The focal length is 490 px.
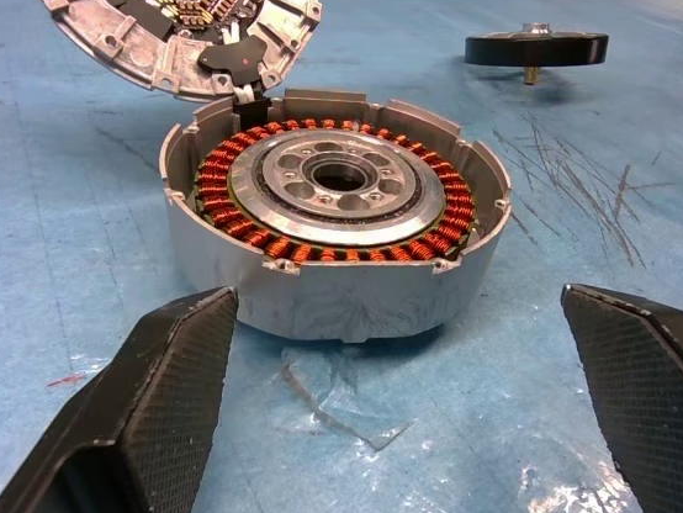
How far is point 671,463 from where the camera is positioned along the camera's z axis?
0.222 ft

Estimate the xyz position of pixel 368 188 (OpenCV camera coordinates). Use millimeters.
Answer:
(7, -19, 137)

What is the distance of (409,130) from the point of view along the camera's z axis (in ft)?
0.545

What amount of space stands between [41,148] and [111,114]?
0.119ft

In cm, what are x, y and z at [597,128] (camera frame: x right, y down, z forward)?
(14.5, -7.3, 27.0)

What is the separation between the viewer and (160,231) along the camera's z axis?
0.155 metres

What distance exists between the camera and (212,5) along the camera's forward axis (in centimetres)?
16.1

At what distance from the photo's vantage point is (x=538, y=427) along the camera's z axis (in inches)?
4.61

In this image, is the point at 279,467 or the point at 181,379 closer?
the point at 181,379

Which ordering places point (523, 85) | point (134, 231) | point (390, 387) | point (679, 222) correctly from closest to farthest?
point (390, 387)
point (134, 231)
point (679, 222)
point (523, 85)

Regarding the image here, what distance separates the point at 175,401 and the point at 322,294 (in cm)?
4.1

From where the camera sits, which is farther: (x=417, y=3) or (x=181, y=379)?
(x=417, y=3)

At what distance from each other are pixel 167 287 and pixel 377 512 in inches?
3.19

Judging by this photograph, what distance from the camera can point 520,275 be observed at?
6.35 inches

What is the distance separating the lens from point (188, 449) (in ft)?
0.265

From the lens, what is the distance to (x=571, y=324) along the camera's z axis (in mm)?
101

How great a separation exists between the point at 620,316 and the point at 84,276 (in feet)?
0.430

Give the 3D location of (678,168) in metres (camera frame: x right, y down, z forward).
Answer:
(0.175, -0.046, 0.244)

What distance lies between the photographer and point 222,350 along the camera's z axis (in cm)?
10.1

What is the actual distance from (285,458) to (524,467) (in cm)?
5.4

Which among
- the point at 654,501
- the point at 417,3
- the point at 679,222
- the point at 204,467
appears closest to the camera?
the point at 654,501

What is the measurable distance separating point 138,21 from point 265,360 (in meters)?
0.109

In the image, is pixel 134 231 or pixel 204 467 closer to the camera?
pixel 204 467
